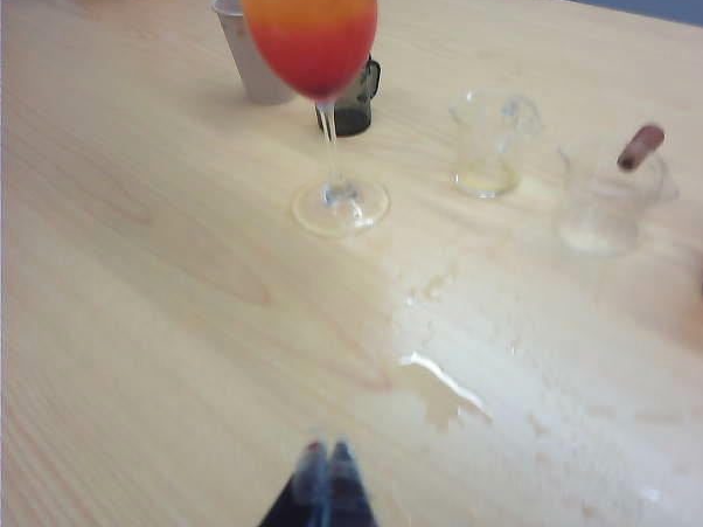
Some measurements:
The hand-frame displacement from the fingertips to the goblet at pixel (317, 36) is 30 mm to the left, 28 mm up and 236 mm forward.
